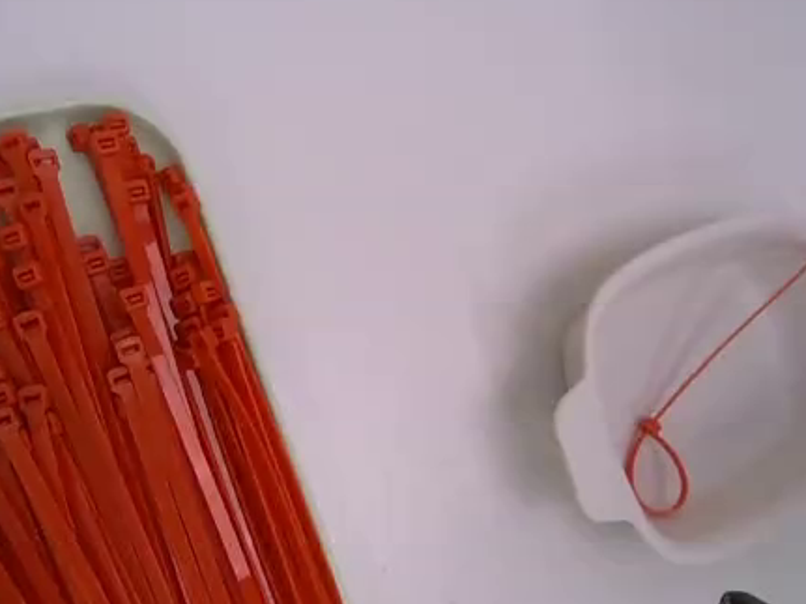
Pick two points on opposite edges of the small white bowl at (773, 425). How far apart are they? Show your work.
Real size ~ 14.8 cm
Edge pixels: (660, 245), (781, 515)
Size in the image = sqrt((781 - 660)**2 + (515 - 245)**2) = 296 px
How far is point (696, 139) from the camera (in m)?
0.411
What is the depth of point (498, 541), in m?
0.333
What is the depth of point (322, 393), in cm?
30.4
